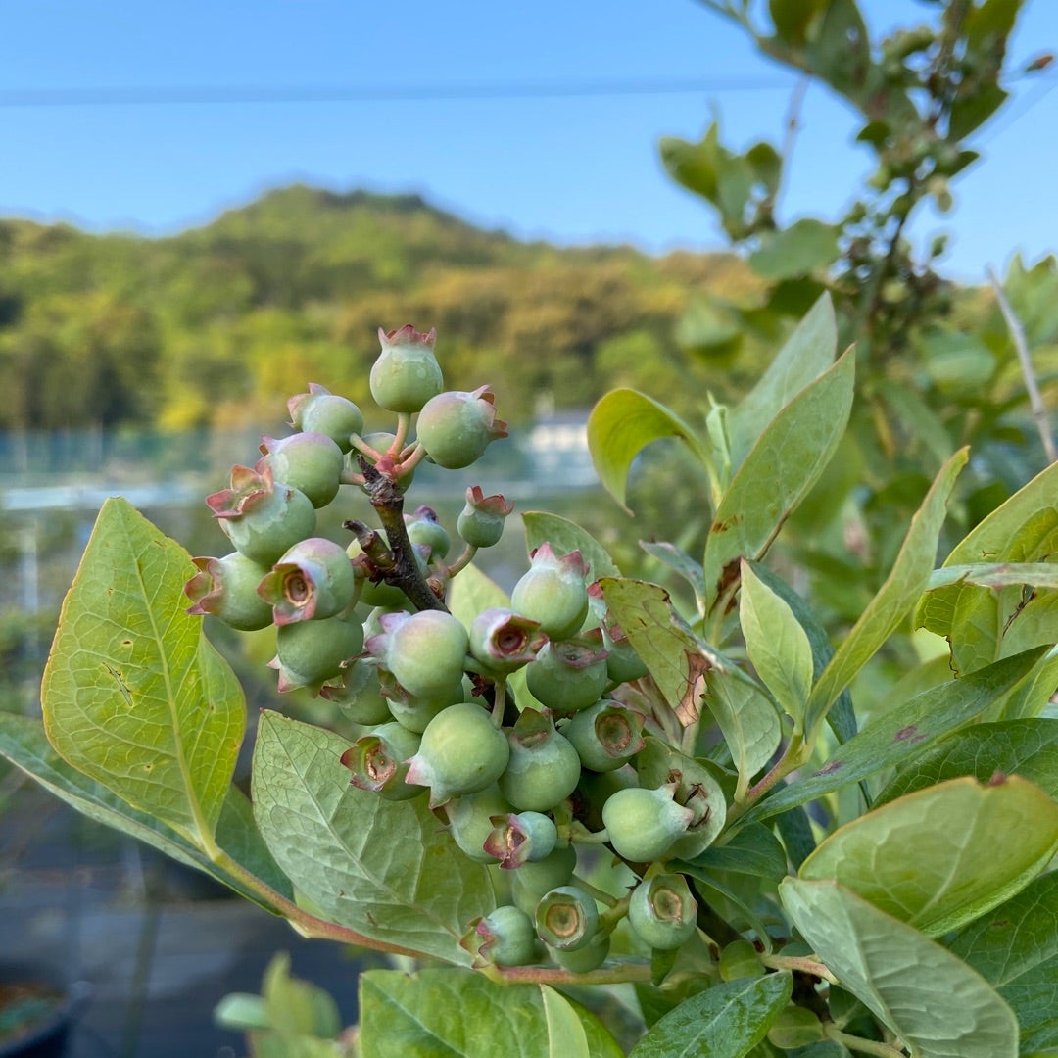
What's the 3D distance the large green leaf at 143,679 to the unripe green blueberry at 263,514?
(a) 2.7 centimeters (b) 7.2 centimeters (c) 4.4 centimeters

(a)

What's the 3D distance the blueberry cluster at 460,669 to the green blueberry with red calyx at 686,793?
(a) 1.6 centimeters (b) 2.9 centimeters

(b)

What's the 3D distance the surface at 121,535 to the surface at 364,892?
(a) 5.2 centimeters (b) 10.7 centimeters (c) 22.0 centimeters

(a)

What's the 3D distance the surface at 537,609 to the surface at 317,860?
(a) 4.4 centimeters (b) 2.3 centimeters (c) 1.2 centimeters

(a)

